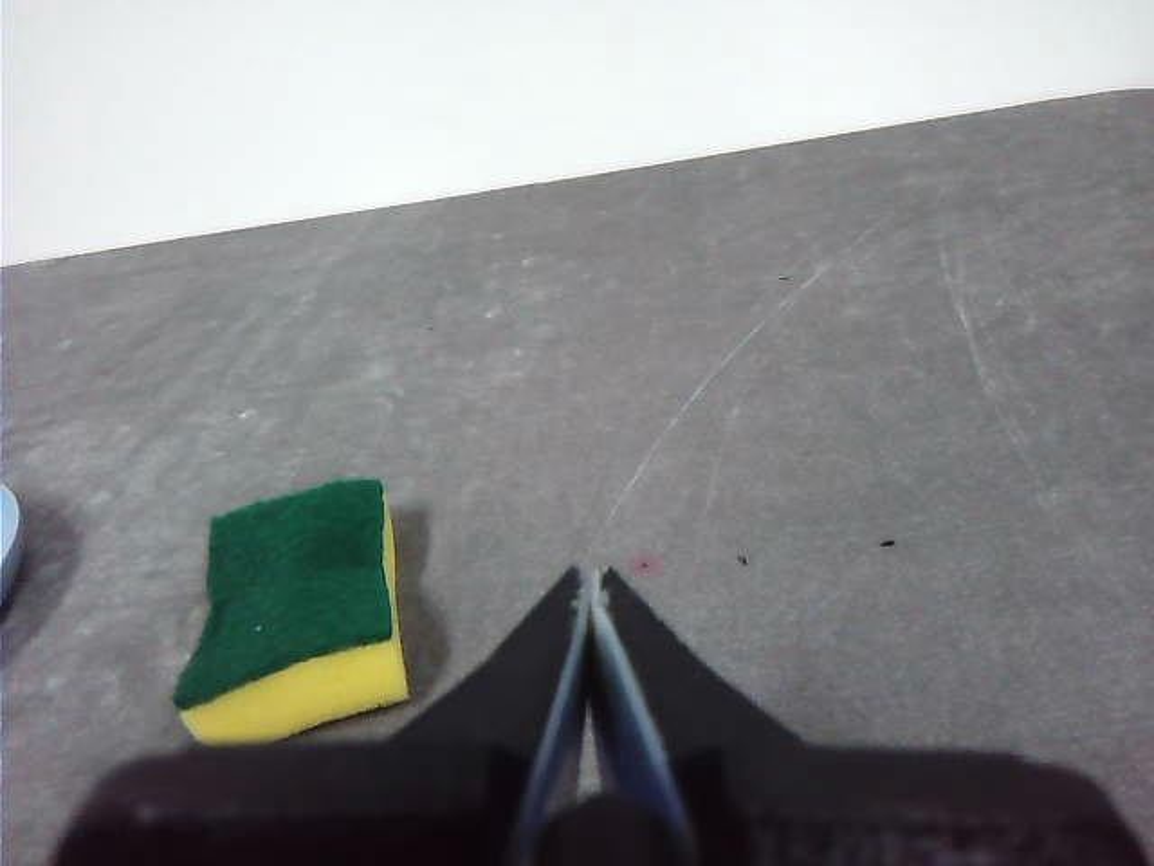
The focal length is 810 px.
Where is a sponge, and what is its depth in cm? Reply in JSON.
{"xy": [298, 650], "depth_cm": 25.6}
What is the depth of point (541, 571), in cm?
31.9
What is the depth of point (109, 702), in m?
0.297
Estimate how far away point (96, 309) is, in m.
0.656
